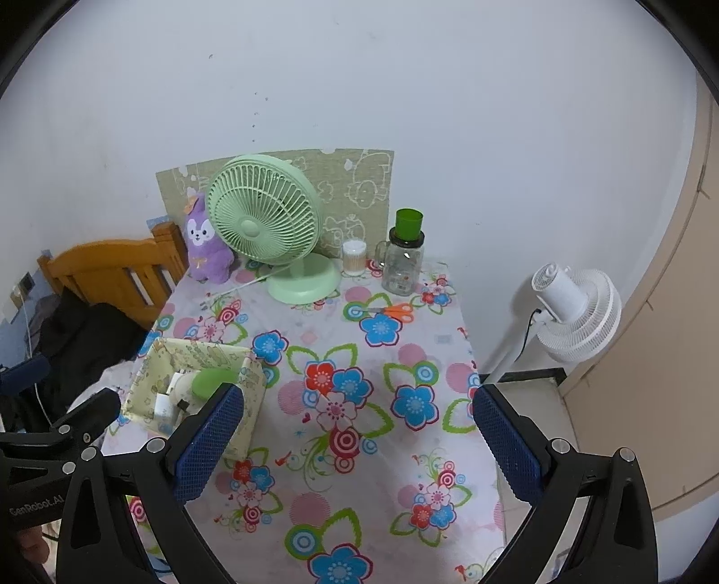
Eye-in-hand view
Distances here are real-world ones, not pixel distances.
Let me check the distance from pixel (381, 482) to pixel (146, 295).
98.6 centimetres or so.
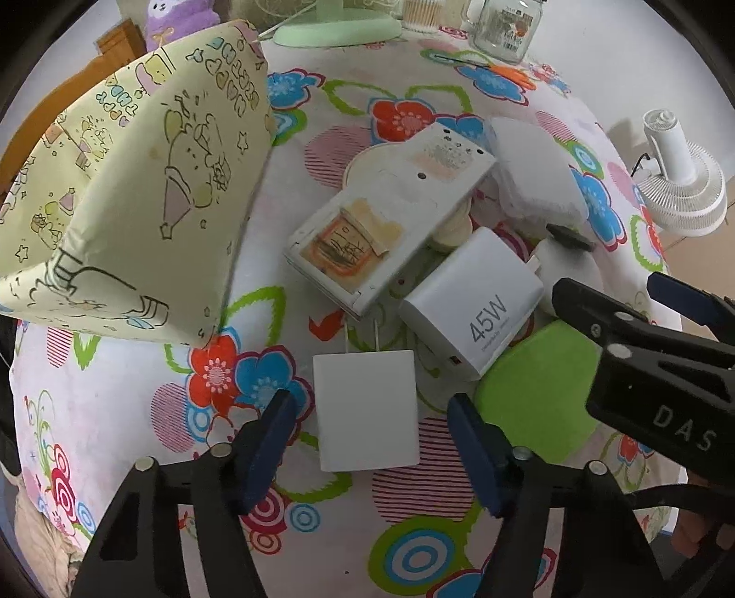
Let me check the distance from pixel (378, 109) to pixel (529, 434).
23.9 centimetres or so.
